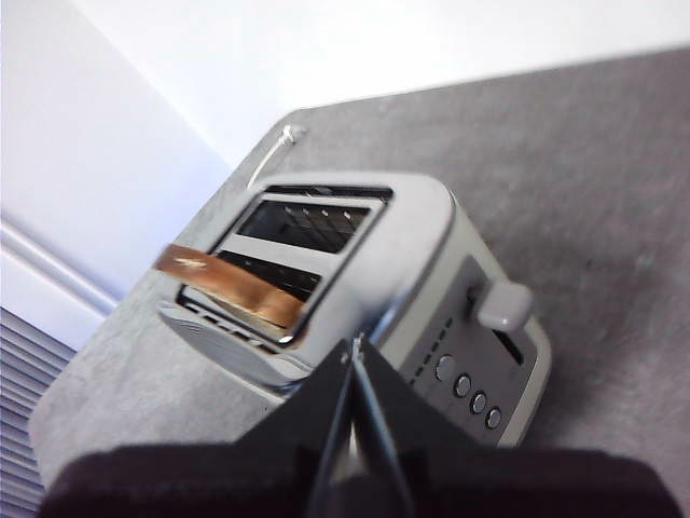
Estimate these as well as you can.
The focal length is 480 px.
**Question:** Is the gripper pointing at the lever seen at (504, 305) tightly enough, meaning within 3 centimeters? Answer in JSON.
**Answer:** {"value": false}

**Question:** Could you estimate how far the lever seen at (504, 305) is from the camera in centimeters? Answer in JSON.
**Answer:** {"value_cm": 24.8}

